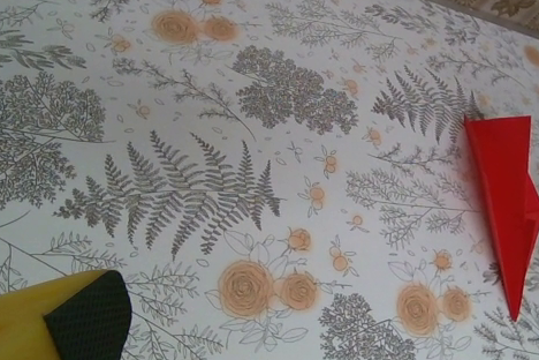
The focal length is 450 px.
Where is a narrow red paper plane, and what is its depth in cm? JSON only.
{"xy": [500, 140], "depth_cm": 46.9}
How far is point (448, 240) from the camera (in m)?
0.425
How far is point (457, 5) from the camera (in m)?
0.661
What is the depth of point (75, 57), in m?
0.356
